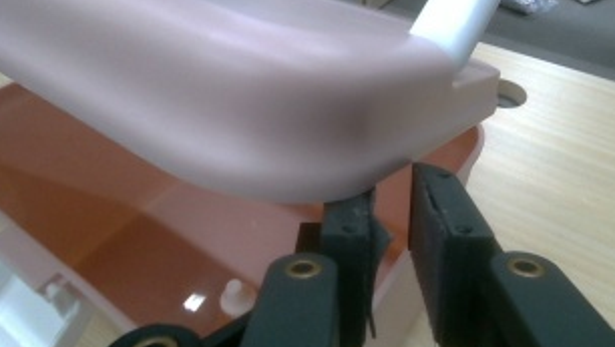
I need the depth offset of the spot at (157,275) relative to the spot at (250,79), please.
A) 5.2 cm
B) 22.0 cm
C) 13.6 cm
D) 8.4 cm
B
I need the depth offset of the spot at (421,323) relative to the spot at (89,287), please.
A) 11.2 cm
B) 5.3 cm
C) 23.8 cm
A
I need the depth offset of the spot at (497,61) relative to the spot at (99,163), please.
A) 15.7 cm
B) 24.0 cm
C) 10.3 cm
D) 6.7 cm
A
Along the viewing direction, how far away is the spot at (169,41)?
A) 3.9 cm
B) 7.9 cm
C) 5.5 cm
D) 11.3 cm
B
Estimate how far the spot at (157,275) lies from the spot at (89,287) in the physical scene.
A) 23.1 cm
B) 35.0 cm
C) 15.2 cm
C
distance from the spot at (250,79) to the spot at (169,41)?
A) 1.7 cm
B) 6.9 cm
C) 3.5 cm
A
